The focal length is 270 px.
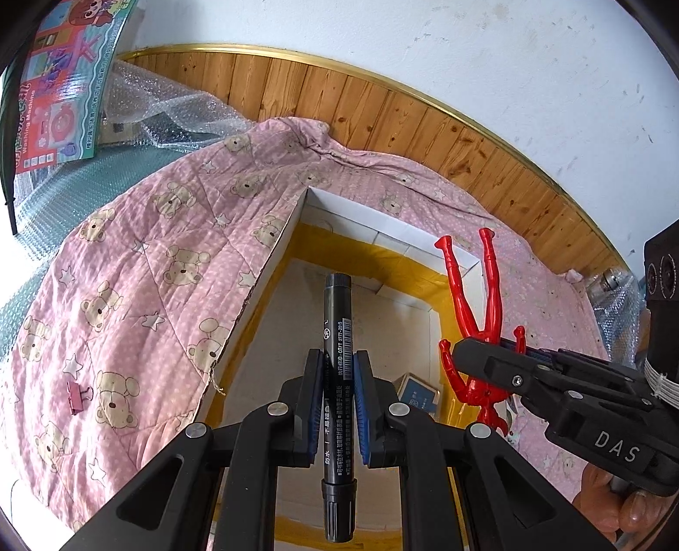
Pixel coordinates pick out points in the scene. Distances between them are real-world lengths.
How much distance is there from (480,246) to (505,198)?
0.521 ft

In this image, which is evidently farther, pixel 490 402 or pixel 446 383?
pixel 446 383

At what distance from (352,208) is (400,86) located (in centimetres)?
39.1

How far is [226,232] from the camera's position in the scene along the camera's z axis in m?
0.35

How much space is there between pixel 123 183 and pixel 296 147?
371mm

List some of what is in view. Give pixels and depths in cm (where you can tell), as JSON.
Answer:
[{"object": "pink binder clip", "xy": [77, 398]}, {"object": "open cardboard box", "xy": [268, 272]}, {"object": "black marker", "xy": [337, 363], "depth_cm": 11.2}]

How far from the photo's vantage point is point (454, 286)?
0.14 metres

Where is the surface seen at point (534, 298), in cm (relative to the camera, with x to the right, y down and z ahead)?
(47.5, 5.0, 52.3)

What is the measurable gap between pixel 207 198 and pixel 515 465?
0.44 m

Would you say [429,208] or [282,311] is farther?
[429,208]

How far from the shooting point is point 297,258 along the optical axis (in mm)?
343

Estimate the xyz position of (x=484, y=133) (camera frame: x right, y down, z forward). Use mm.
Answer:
(326, -324, 477)

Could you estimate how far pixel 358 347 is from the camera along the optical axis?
307mm

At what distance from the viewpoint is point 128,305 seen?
233mm

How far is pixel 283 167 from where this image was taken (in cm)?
48.2

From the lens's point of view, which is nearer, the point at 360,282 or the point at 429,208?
the point at 360,282

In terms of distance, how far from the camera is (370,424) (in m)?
0.07

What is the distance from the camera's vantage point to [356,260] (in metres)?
0.33
